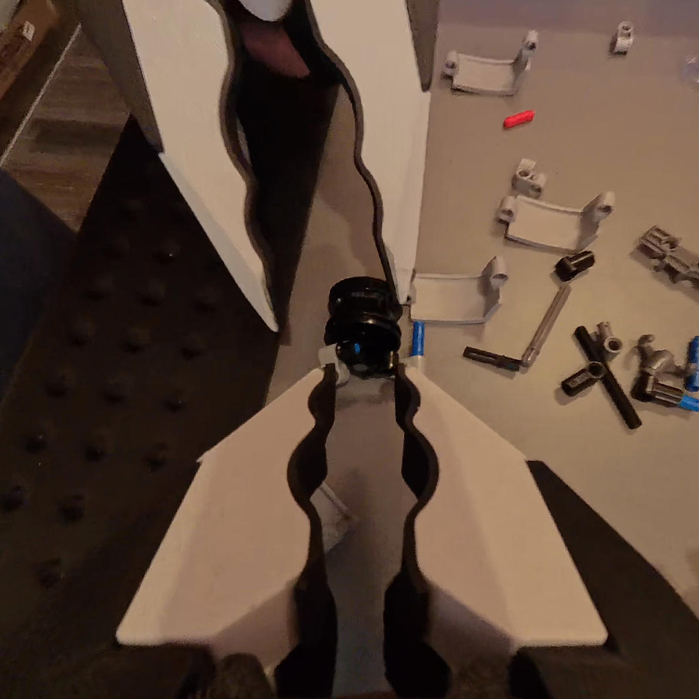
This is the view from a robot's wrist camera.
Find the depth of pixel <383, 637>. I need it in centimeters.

15 centimeters, roughly.

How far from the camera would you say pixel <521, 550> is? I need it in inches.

Close to 3 inches.

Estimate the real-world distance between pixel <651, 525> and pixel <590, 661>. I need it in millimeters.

Best guess: 133 millimeters.

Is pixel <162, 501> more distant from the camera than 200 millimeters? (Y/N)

N.

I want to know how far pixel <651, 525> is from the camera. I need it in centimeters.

It's about 16 centimeters away.

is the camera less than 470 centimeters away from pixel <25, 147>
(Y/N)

Y.

